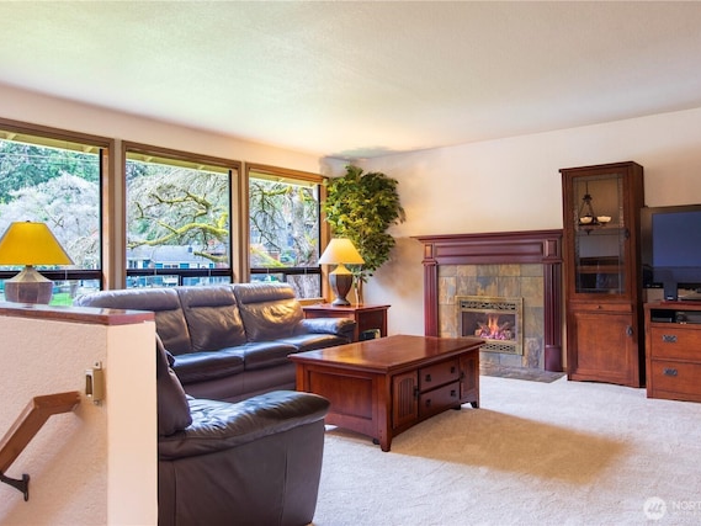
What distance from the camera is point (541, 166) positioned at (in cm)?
563

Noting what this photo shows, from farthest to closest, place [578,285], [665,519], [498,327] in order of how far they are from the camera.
1. [498,327]
2. [578,285]
3. [665,519]

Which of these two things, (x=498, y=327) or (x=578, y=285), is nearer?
(x=578, y=285)

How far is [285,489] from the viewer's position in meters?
2.11

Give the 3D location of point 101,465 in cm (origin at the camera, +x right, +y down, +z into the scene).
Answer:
(-69, 56, 150)

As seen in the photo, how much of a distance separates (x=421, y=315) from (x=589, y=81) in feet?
11.0

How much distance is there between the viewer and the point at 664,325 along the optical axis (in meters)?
4.19

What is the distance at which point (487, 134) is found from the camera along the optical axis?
18.7 feet

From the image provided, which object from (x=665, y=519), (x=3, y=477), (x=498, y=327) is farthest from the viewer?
(x=498, y=327)

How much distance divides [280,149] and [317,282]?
1.71 meters

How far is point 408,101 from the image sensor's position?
4486mm

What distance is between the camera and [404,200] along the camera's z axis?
21.9 ft

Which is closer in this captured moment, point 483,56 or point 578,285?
point 483,56

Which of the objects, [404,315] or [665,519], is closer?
[665,519]

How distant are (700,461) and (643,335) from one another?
2.03 metres

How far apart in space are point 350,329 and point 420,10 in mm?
2874

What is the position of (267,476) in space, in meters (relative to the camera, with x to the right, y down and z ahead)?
(-0.31, 0.81, 2.04)

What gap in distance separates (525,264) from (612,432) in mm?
2439

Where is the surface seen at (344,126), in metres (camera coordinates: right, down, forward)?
(-0.06, -1.34, 5.27)

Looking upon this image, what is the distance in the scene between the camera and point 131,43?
3.25 metres

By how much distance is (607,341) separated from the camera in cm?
474

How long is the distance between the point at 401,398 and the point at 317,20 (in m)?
2.25

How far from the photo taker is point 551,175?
556cm
